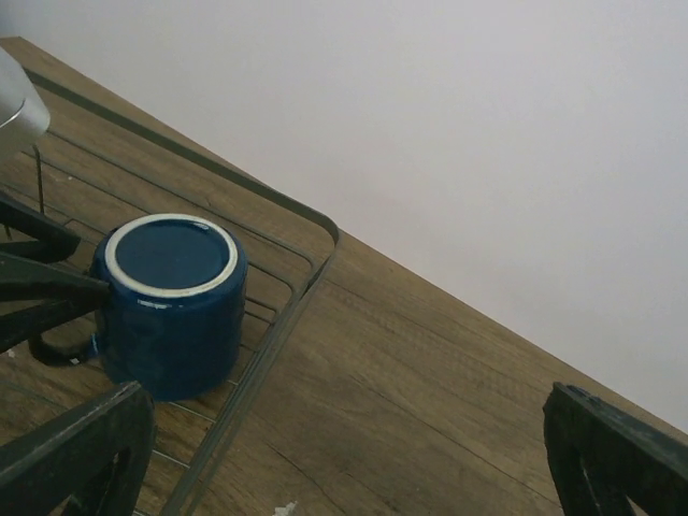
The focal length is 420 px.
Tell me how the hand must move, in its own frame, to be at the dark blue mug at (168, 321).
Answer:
3.6in left / 1.9in down / 4.3in forward.
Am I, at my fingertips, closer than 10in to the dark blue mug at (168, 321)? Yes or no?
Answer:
Yes.
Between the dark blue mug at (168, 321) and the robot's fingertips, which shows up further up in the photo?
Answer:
The dark blue mug at (168, 321).
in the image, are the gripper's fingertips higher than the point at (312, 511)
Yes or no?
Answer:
Yes.
